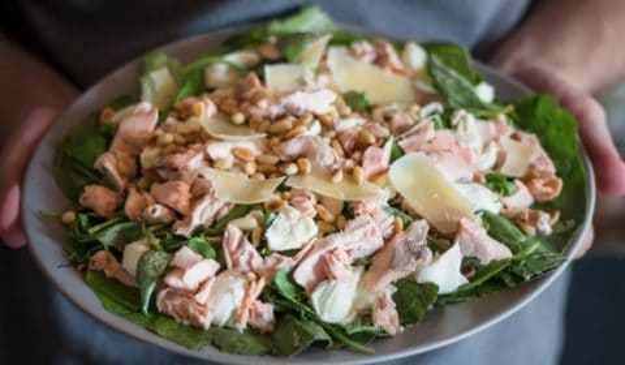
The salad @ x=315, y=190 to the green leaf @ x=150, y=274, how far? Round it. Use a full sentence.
The green leaf @ x=150, y=274 lies at a distance from the salad @ x=315, y=190 of about 4 inches.
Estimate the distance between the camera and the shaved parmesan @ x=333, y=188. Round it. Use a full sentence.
The range from the camera to the shaved parmesan @ x=333, y=188 is 31 inches.
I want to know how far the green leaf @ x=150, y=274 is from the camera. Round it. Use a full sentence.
The z-distance from the camera to the green leaf @ x=150, y=274 is 30 inches.
